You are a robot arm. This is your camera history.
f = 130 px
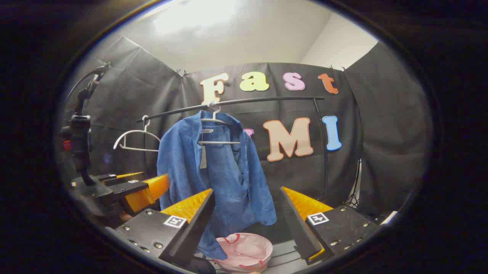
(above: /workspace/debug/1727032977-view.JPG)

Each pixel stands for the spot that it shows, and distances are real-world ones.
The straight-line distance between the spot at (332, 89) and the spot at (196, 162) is 123.0 cm.
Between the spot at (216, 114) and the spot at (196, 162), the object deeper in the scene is the spot at (216, 114).
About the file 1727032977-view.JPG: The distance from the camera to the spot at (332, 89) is 82.4 cm.
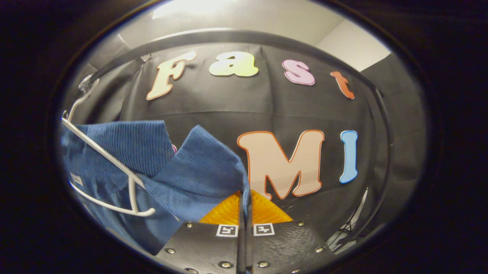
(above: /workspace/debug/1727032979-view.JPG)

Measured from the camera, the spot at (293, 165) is 39.9 cm away.
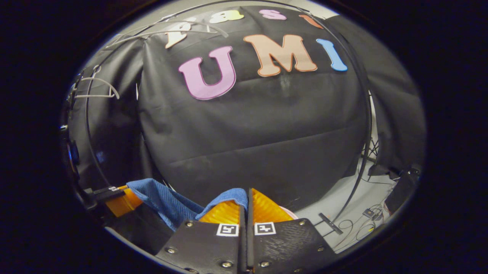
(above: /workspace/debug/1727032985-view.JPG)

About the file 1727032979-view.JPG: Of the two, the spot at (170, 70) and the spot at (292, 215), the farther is the spot at (170, 70).
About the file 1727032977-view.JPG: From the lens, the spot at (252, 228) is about 70.3 cm away.
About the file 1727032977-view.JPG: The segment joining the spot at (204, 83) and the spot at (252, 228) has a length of 144.8 cm.
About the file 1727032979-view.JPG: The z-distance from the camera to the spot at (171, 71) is 45.3 cm.
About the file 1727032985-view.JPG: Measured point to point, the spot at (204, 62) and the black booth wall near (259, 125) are 44.9 cm apart.
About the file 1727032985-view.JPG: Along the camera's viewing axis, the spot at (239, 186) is 58.5 cm out.
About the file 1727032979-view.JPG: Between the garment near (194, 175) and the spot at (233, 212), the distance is 9.0 cm.
